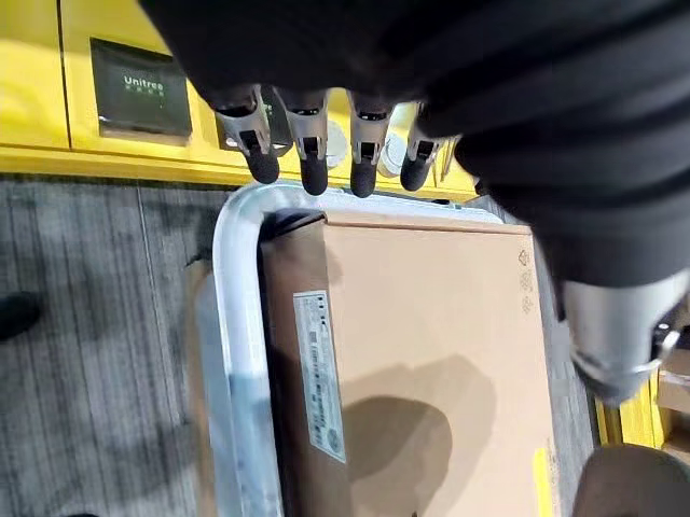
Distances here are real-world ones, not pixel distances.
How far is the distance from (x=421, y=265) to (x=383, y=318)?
6.6 centimetres

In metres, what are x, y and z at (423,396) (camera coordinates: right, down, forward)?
(0.061, 0.103, 0.288)

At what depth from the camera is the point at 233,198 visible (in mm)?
264

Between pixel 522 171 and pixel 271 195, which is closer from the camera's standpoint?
pixel 522 171

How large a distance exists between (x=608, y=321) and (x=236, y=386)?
0.24m

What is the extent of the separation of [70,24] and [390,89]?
582mm

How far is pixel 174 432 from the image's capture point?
64.4cm

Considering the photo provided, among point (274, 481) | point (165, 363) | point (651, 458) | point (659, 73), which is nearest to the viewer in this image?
point (659, 73)

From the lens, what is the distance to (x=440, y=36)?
0.156 feet

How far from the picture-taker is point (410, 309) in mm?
291

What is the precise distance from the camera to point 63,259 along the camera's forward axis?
0.56 meters

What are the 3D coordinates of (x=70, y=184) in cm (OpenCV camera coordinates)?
(-48.3, -16.0, 57.2)

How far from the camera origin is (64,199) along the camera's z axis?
1.865ft

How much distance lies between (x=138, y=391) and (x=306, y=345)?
0.53 meters

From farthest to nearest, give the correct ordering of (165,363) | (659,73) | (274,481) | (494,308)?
(165,363) > (494,308) > (274,481) > (659,73)

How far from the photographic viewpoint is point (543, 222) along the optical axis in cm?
6.6

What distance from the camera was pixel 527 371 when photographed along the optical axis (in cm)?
39.1

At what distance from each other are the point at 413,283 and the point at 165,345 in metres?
0.55

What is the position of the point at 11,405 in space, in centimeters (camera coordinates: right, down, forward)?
(-53.9, 20.2, 52.2)

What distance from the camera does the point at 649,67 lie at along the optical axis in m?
0.04

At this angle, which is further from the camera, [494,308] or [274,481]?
[494,308]

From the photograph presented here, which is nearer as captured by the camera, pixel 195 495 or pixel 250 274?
pixel 250 274

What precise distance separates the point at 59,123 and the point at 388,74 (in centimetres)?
53.1
